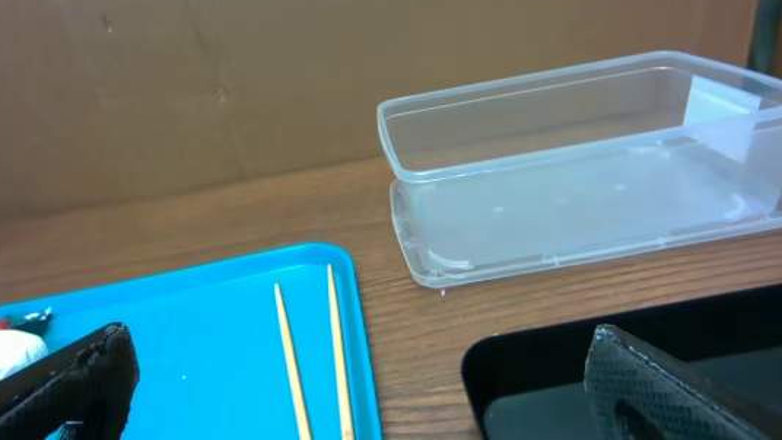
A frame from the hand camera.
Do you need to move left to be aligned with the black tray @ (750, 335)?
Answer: No.
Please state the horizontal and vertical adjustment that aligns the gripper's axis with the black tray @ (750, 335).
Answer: Right by 22.9 centimetres, then down by 12.9 centimetres.
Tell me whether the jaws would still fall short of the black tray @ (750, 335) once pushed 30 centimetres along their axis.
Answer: No.
